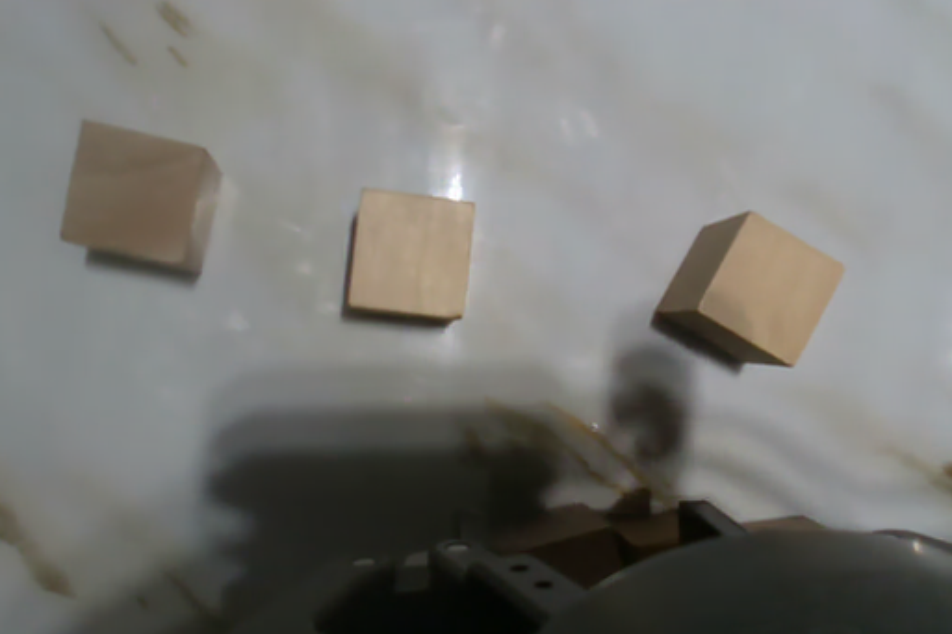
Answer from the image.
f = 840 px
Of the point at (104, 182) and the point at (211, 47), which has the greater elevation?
The point at (104, 182).
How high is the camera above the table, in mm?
238 millimeters.
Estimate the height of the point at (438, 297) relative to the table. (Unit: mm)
30 millimeters.
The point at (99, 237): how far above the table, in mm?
31 millimeters.
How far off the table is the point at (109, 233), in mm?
31 millimeters.
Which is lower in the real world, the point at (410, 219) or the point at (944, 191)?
The point at (944, 191).
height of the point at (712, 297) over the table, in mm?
30 millimeters.
